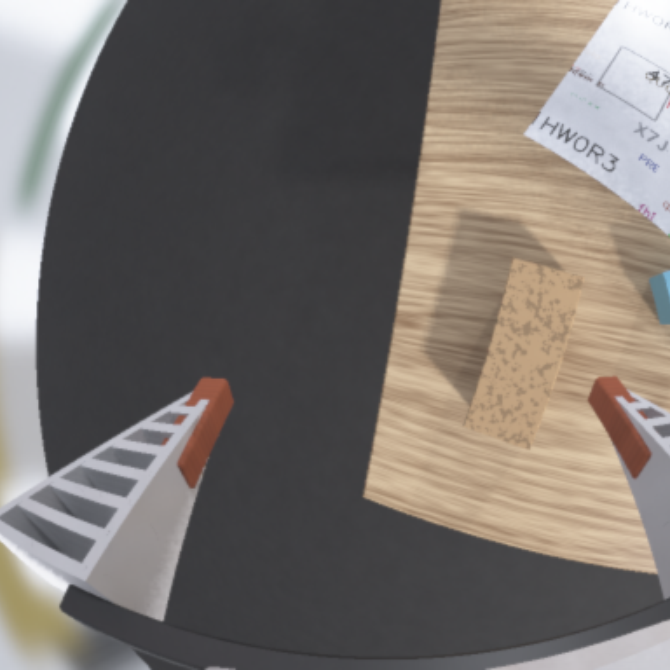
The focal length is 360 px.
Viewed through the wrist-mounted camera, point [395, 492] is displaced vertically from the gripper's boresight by 6 inches down.
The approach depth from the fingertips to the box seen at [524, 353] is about 3 inches.
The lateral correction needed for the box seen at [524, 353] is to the right.
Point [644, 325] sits 7 inches from the gripper's fingertips.
